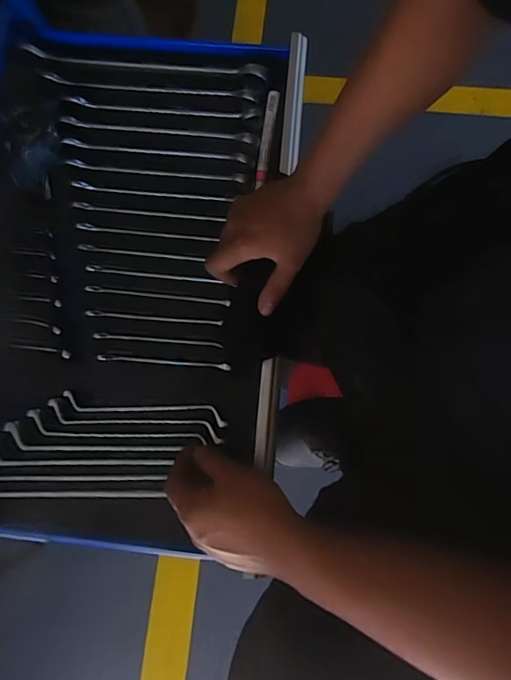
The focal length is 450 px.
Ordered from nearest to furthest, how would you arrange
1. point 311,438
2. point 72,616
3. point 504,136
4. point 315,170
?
point 315,170 → point 504,136 → point 311,438 → point 72,616

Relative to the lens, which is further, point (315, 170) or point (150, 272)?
point (150, 272)

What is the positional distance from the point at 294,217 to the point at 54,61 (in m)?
0.400

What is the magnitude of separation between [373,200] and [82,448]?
1.483 ft

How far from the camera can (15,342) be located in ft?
1.700

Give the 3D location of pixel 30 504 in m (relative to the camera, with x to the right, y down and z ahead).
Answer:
(-0.229, 0.159, 0.495)

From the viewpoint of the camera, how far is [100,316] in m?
0.513

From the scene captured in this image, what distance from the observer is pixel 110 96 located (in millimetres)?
536

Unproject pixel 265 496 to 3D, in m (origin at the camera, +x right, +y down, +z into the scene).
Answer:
(0.008, 0.126, 0.415)

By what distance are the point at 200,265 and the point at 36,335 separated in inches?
8.01

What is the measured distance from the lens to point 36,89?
526 mm

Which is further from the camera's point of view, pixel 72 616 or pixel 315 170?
pixel 72 616

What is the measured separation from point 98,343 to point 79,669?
166.5 centimetres

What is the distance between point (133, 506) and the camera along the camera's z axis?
1.620ft

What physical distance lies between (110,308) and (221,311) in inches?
5.01

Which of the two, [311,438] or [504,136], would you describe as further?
[311,438]

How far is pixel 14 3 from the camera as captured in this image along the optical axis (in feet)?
1.612

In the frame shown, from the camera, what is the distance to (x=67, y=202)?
1.692 ft

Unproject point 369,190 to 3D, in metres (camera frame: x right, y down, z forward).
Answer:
(0.148, -0.196, 0.556)

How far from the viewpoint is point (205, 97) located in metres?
0.532

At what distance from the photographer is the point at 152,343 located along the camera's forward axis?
0.517 metres

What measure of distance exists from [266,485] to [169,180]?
0.357 m

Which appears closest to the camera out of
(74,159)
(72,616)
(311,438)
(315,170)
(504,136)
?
(315,170)
